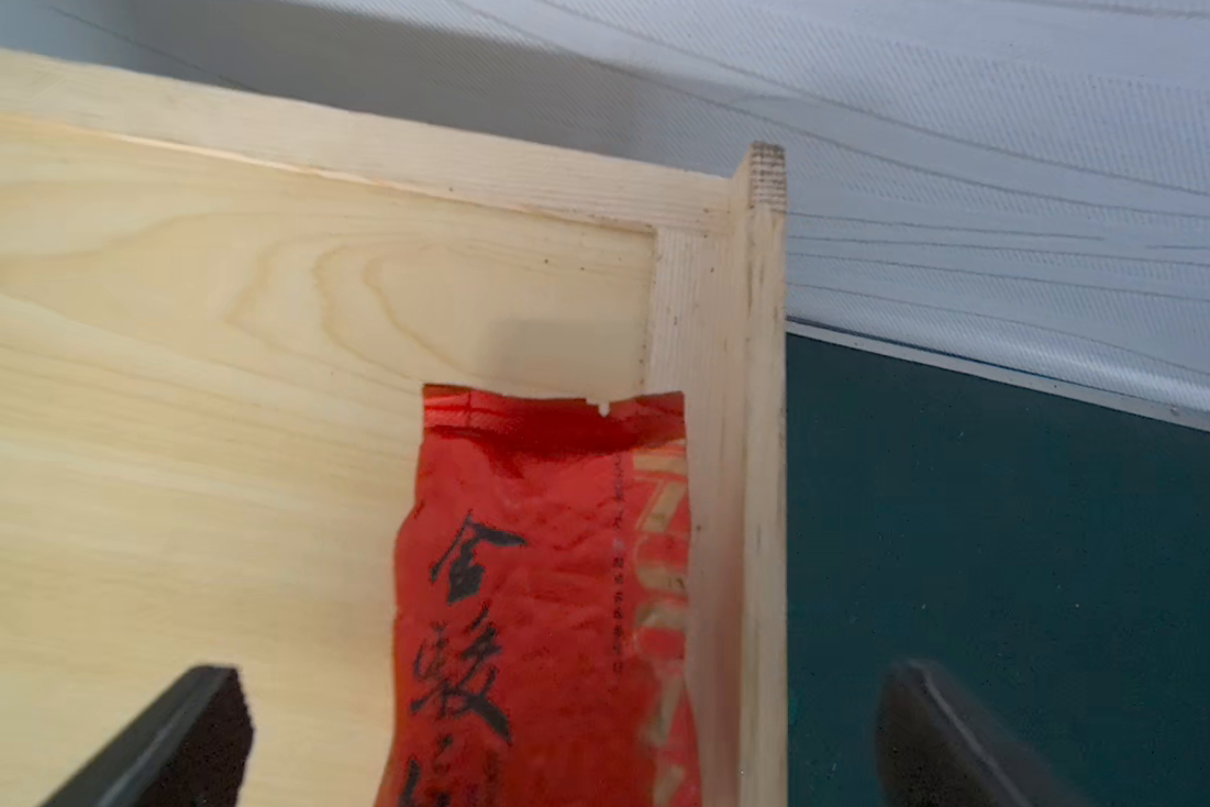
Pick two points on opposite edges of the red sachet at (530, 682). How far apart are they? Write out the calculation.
Actual size ≈ 4.8 cm
Endpoints: (395, 678), (685, 687)
Apparent size = sqrt((685 - 395)^2 + (687 - 678)^2) = 290 px
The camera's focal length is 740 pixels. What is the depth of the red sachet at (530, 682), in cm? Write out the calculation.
Depth = focal length * actual size / apparent size = 740 * 4.8 / 290 = 12.2 cm
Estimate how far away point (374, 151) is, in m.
0.197
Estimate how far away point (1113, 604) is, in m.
0.381
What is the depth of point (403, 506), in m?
0.159
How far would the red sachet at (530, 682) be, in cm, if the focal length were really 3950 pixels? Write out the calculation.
Depth = focal length * actual size / apparent size = 3950 * 4.8 / 290 = 65.4 cm
